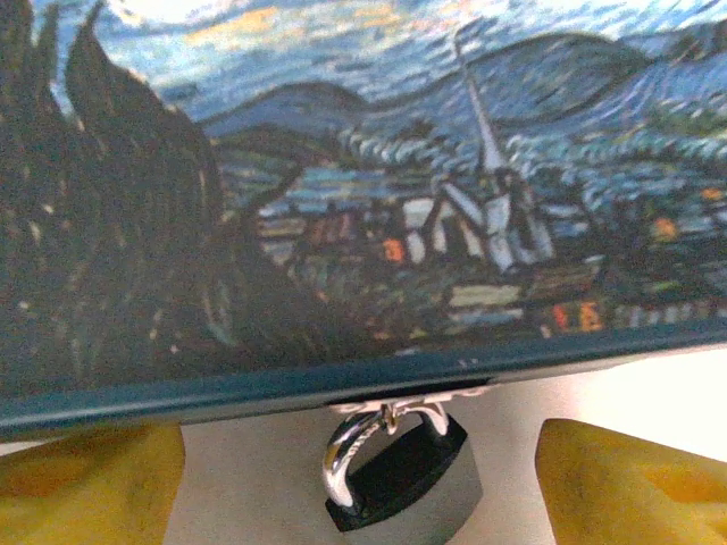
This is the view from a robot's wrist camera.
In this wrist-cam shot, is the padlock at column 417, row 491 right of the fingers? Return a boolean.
true
